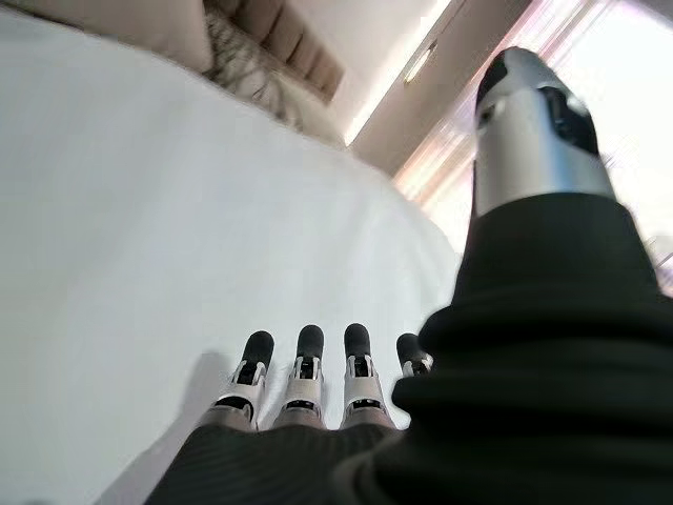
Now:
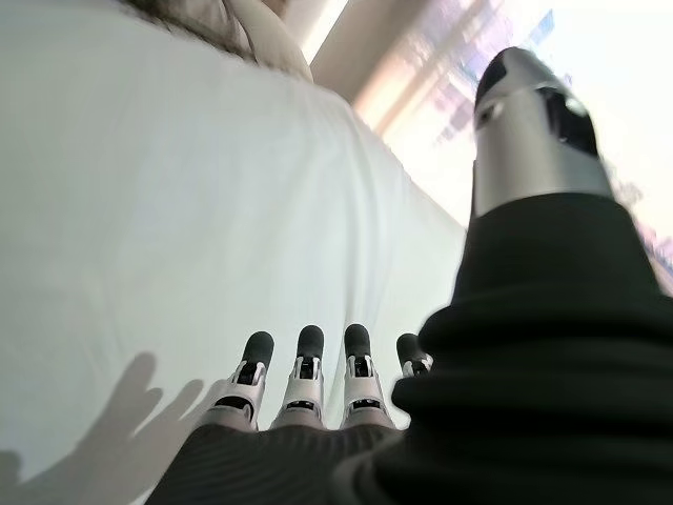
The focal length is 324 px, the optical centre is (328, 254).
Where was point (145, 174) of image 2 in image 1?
[207, 197]
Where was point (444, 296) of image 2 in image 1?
hidden
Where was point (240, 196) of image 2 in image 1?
[317, 233]
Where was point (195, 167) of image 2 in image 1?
[264, 198]
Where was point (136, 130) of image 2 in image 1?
[200, 155]
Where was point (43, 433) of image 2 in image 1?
out of view
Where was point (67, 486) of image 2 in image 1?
out of view
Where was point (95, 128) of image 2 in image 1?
[153, 148]
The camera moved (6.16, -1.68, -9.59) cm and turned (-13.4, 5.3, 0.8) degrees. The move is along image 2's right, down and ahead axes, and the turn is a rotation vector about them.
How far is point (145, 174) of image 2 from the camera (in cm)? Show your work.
In image 1: (207, 197)
Lens distortion: small
With the camera's turn undone = (207, 197) rotated by (13.4, -5.3, -0.8) degrees = (159, 112)
Disparity in y = 112 - 174 = -62 px
Pixels from centre = 112 - 254 = -142 px
Depth = (focal length * move down - pixels from centre * move ahead) / disparity = (324 * (-1.68) - (-142) * (-9.59)) / (-62) = (-544.32 - 1361.78) / (-62) = -1906.1 / (-62) = 30.7 cm
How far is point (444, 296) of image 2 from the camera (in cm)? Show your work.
In image 1: hidden, so can't triangulate
Depth ≈ 50.0 cm
